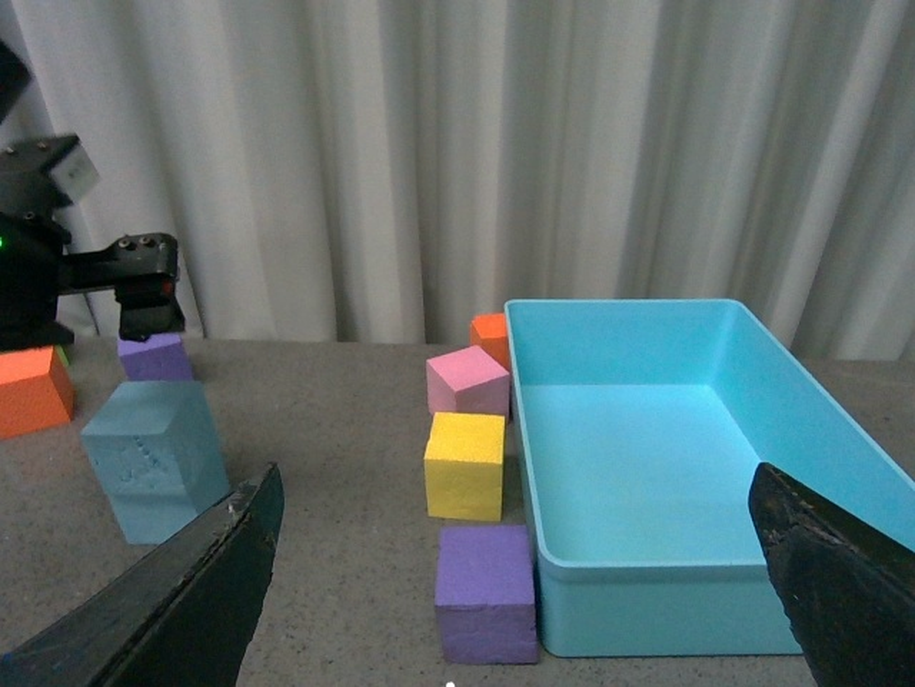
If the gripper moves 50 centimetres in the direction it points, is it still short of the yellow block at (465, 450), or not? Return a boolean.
False
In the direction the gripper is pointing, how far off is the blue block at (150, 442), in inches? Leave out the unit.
8.9
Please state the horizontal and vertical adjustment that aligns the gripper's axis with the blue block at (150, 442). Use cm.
21.8 left; 17.7 down
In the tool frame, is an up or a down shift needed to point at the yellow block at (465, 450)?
down
